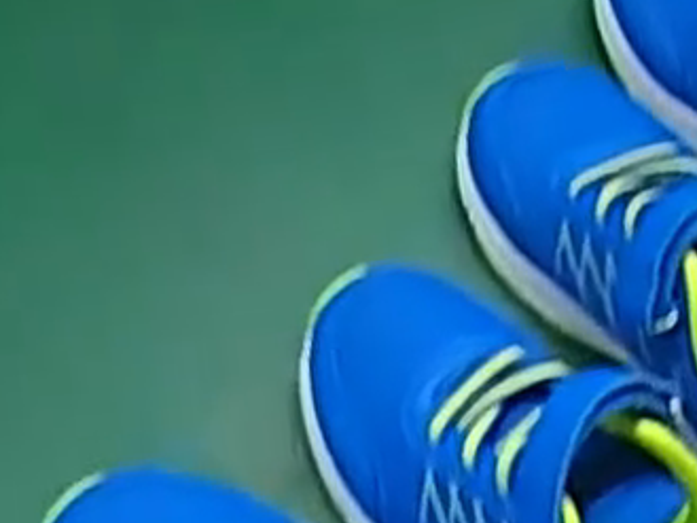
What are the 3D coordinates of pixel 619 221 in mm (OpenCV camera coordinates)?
(88, -13, 519)

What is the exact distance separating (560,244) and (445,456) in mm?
94

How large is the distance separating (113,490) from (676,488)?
175mm

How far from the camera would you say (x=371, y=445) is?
1.670 feet

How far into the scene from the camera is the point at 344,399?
1.700 feet

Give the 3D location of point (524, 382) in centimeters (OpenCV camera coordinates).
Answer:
(5.5, 3.8, 50.0)

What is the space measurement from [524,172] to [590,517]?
0.136 meters

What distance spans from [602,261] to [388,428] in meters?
0.091

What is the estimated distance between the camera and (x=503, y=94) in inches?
22.82

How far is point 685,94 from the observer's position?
595mm

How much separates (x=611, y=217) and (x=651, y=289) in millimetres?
37

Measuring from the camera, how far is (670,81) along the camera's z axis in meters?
0.599

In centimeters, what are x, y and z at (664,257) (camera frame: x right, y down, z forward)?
(9.8, -0.2, 49.6)

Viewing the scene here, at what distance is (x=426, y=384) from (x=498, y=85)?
12.9 centimetres

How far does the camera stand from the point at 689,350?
0.501m

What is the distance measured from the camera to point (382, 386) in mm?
511

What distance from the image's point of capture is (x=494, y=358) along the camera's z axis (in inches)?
20.07

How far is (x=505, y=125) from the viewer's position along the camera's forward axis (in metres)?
0.572
